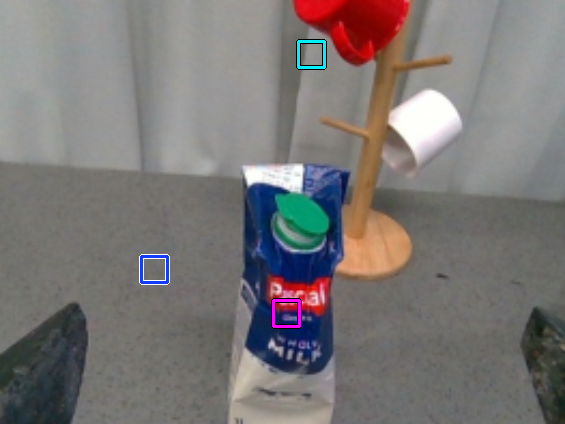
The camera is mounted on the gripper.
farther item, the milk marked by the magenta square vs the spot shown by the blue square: The spot shown by the blue square
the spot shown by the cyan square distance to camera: 61.3 cm
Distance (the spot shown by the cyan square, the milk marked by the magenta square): 40.4 cm
